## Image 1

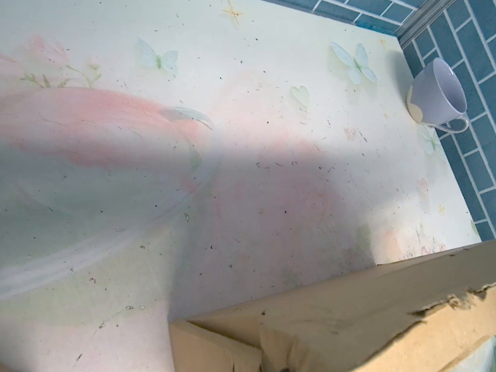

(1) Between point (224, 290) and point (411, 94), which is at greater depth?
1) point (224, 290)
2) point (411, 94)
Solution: 2)
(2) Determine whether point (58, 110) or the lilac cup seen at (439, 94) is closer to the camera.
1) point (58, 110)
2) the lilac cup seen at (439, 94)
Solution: 1)
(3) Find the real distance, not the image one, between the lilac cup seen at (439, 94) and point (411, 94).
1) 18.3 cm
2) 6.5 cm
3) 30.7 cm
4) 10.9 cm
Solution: 2)
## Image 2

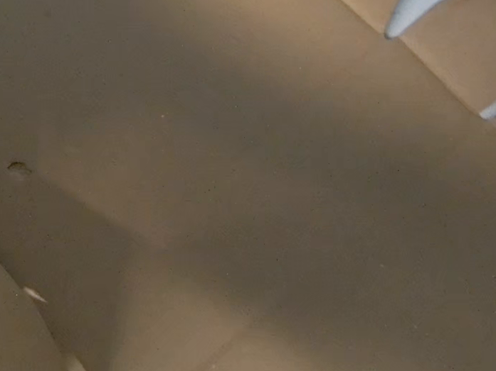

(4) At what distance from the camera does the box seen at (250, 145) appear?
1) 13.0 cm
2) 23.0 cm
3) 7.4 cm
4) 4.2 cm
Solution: 2)
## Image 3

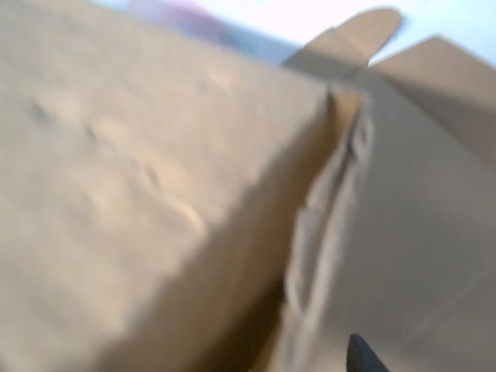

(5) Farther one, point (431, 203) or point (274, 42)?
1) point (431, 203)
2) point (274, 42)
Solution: 2)
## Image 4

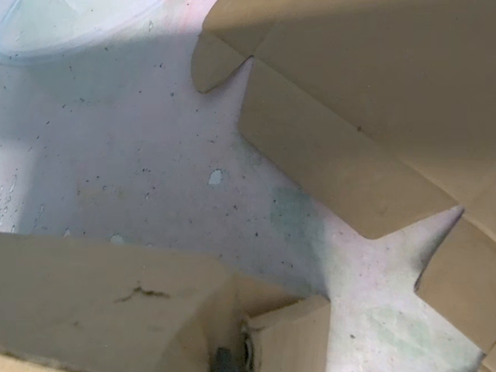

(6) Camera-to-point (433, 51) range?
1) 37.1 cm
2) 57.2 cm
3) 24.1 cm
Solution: 3)
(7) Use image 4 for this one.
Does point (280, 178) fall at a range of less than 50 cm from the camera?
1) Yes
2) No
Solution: 1)
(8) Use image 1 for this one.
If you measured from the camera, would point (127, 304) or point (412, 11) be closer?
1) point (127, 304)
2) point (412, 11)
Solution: 1)
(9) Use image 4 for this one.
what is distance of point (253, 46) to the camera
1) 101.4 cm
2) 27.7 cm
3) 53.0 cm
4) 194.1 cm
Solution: 2)
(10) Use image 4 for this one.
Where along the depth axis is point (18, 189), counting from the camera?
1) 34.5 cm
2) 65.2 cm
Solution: 1)
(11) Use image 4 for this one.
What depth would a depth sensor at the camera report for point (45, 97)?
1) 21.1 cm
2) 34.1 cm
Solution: 2)
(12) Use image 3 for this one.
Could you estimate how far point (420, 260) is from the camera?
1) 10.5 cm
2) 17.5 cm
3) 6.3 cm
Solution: 2)
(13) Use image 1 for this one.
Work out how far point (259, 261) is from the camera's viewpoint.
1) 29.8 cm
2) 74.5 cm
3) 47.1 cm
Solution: 1)
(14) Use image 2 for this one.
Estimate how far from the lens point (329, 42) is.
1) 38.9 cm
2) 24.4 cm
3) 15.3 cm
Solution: 2)
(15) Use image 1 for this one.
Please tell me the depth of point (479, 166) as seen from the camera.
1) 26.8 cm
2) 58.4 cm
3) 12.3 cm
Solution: 2)
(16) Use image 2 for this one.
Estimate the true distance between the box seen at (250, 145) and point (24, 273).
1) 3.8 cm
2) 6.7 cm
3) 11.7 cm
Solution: 3)
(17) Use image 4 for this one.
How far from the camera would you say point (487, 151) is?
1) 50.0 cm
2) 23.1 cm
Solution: 2)
